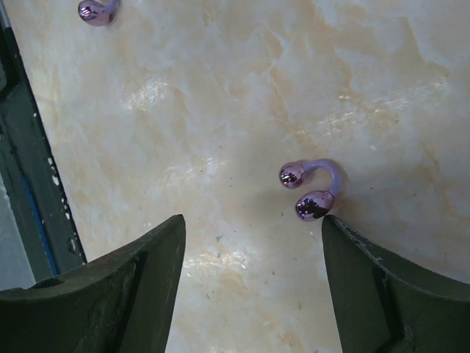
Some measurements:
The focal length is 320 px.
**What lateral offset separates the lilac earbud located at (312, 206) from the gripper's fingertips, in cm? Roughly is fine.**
Right: 3 cm.

